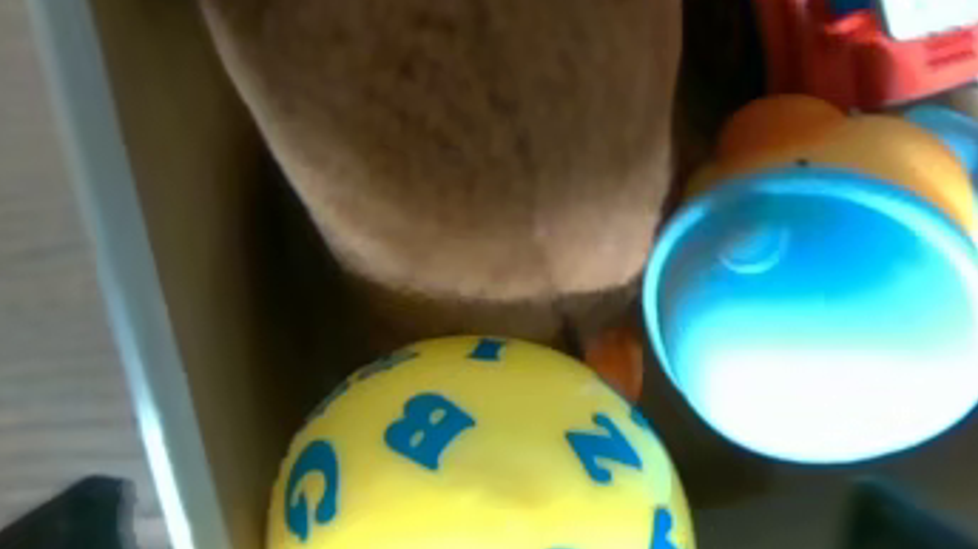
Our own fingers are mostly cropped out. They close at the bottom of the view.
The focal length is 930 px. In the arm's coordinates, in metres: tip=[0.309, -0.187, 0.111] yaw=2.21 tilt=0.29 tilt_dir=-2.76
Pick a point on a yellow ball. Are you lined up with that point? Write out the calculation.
Yellow ball: pixel (481, 530)
Where the gripper would land: (445, 415)
Offset right in the image ≈ 0.004 m
Offset up in the image ≈ -0.011 m
Image right, in the arm's axes = (cos(yaw), sin(yaw)) = (cos(2.21), sin(2.21)) = (-0.597, 0.803)
Image up, in the arm's axes = (-sin(yaw), cos(yaw)) = (-0.803, -0.597)
Move = offset right × image right + offset up × image up = 0.004 × (-0.597, 0.803) + (-0.011) × (-0.803, -0.597) = (0.006, 0.010) m
New position = tip + move = (0.309, -0.187) + (0.006, 0.010) = (0.315, -0.177) m
Distance to move = √(0.006² + 0.010²) = 0.012 m
Lined up (within 0.02 m)? 0.012 < 0.02, so yes
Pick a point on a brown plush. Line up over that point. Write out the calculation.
Brown plush: pixel (444, 7)
Where the gripper would land: (445, 415)
Offset right in the image ≈ -0.001 m
Offset up in the image ≈ 0.054 m
Image right, in the arm's axes = (cos(yaw), sin(yaw)) = (cos(2.21), sin(2.21)) = (-0.597, 0.803)
Image up, in the arm's axes = (-sin(yaw), cos(yaw)) = (-0.803, -0.597)
Move = offset right × image right + offset up × image up = -0.001 × (-0.597, 0.803) + 0.054 × (-0.803, -0.597) = (-0.043, -0.033) m
New position = tip + move = (0.309, -0.187) + (-0.043, -0.033) = (0.266, -0.220) m
Distance to move = √((-0.043)² + (-0.033)²) = 0.054 m
Lined up already (within 0.02 m)? 0.054 ≥ 0.02, so no
